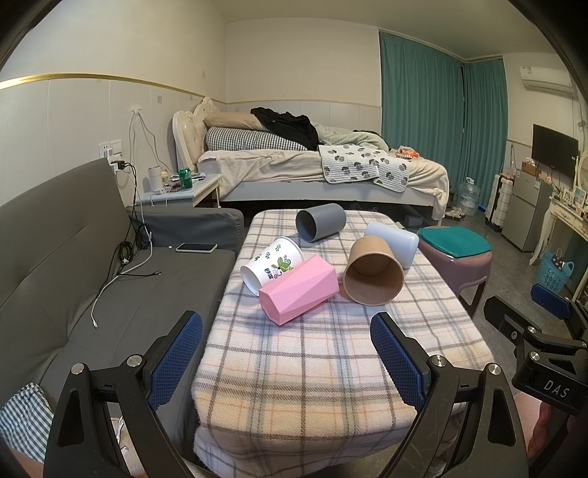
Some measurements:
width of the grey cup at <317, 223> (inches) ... 3
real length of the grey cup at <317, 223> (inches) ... 5
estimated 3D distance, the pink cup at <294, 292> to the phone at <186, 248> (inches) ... 28
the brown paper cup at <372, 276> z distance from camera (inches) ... 15
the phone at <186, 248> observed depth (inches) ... 34
